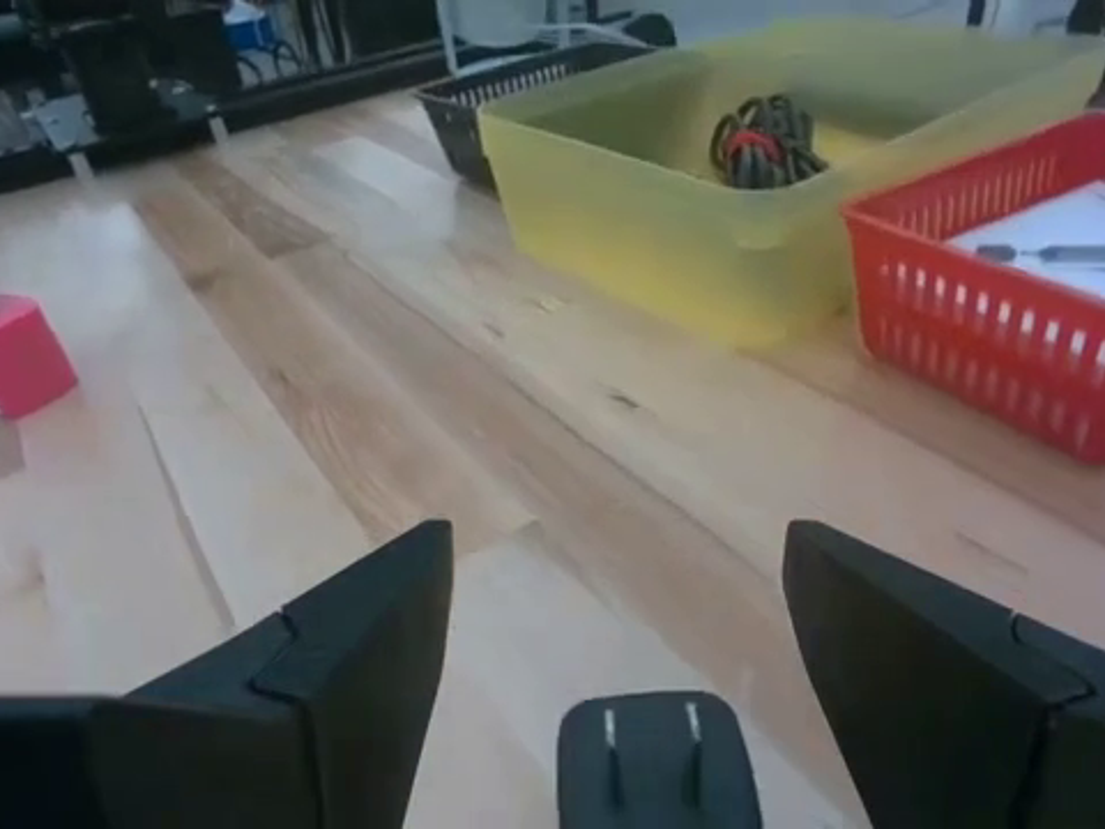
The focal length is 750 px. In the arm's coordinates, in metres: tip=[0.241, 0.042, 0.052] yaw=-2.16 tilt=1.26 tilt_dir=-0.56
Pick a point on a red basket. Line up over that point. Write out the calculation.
Red basket: pixel (1067, 364)
Where the gripper would land: (627, 692)
Gap right in the image ≈ 0.132 m
Gap up in the image ≈ 0.101 m
Image right, in the arm's axes = (cos(yaw), sin(yaw)) = (cos(-2.16), sin(-2.16)) = (-0.556, -0.831)
Image up, in the arm's axes = (-sin(yaw), cos(yaw)) = (0.831, -0.556)
Move = gap right × image right + gap up × image up = 0.132 × (-0.556, -0.831) + 0.101 × (0.831, -0.556) = (0.011, -0.166) m
Target = tip + move = (0.241, 0.042) + (0.011, -0.166) = (0.252, -0.124) m
Length of the move = √(0.011² + (-0.166)²) = 0.166 m
Lined up before the move (within 0.02 m)? 0.166 ≥ 0.02, so no
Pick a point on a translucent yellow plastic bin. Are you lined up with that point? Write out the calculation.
Translucent yellow plastic bin: pixel (724, 256)
Where the gripper would land: (627, 692)
Gap right in the image ≈ 0.048 m
Gap up in the image ≈ 0.173 m
Image right, in the arm's axes = (cos(yaw), sin(yaw)) = (cos(-2.16), sin(-2.16)) = (-0.556, -0.831)
Image up, in the arm's axes = (-sin(yaw), cos(yaw)) = (0.831, -0.556)
Move = gap right × image right + gap up × image up = 0.048 × (-0.556, -0.831) + 0.173 × (0.831, -0.556) = (0.117, -0.136) m
Target = tip + move = (0.241, 0.042) + (0.117, -0.136) = (0.358, -0.094) m
Length of the move = √(0.117² + (-0.136)²) = 0.179 m
Lined up (within 0.02 m)? 0.179 ≥ 0.02, so no
